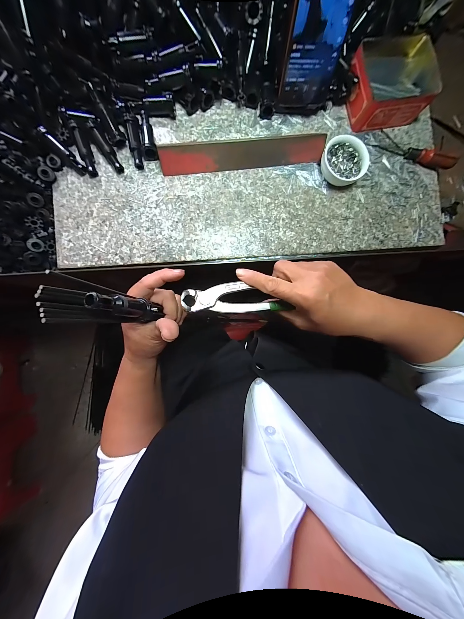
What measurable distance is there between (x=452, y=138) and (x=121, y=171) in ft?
2.03

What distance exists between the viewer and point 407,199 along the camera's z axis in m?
0.35

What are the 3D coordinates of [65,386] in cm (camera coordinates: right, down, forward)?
(-100.4, 46.0, 118.0)

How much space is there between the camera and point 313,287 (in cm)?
20.0

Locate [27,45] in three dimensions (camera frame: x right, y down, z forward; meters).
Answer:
(-0.257, -0.332, 0.246)

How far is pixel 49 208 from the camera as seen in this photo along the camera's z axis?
0.957ft

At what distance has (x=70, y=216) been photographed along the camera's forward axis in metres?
0.29

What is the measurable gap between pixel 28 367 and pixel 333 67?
1.55 metres

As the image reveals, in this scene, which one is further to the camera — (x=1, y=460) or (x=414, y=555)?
(x=1, y=460)

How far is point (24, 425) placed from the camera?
1002 mm

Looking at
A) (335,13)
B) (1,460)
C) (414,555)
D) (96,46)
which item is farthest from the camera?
(1,460)

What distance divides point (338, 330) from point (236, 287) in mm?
122

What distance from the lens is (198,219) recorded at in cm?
30.9

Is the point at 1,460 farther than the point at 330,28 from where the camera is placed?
Yes

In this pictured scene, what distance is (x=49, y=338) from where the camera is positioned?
1.10 m

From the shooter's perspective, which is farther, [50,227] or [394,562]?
[50,227]

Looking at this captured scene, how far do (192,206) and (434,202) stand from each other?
431mm

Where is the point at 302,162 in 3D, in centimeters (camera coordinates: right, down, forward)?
(11.7, -24.5, 32.8)

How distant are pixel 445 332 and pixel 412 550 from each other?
0.687 feet

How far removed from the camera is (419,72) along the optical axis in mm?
330

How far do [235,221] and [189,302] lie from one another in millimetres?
179

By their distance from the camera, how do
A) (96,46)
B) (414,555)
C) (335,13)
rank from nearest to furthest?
(414,555) < (335,13) < (96,46)

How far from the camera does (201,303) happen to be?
0.696 feet
